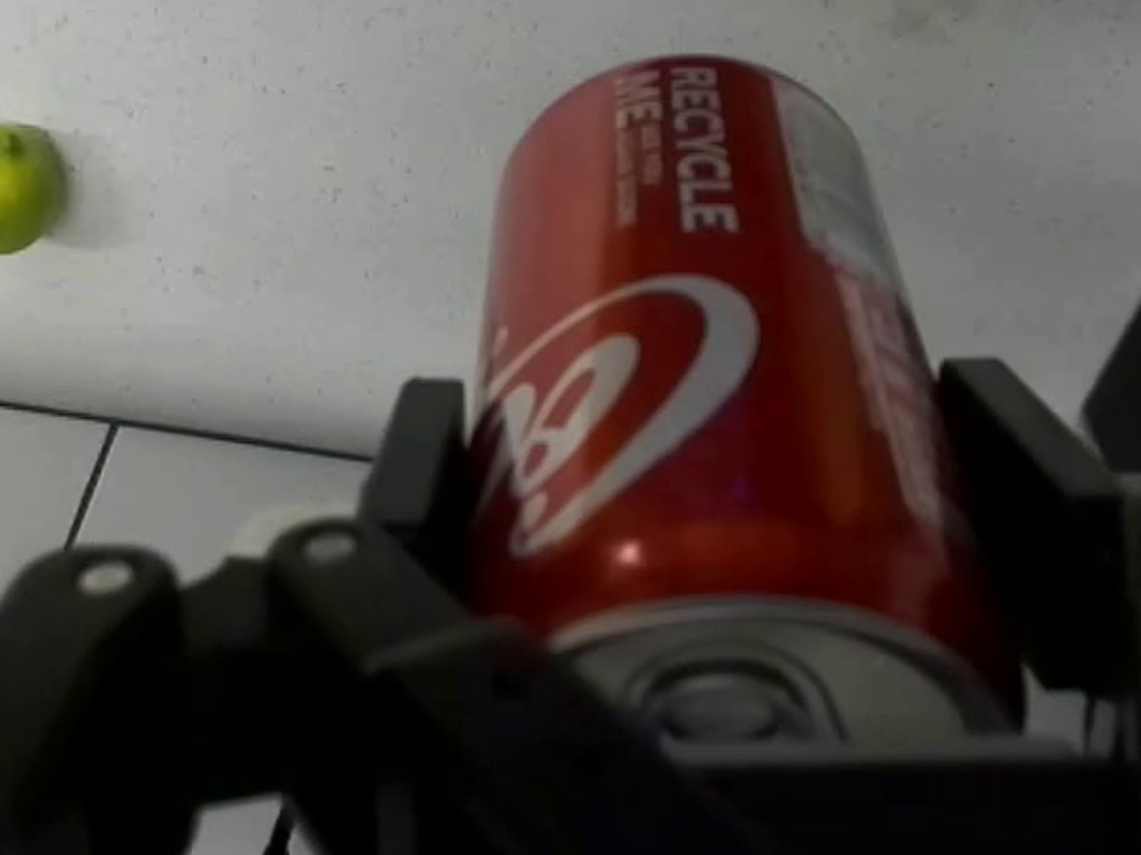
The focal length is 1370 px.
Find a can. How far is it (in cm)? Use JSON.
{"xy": [720, 530], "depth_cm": 12.5}
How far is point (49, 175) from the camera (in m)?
0.67
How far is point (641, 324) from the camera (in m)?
0.15
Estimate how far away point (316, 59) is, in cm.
65.2
